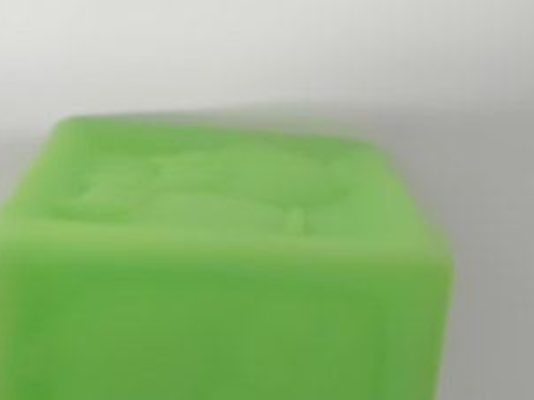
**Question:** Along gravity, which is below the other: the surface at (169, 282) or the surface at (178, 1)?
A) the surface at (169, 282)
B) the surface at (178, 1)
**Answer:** B) the surface at (178, 1)

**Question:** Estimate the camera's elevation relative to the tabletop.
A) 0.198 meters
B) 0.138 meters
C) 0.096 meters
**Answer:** B) 0.138 meters

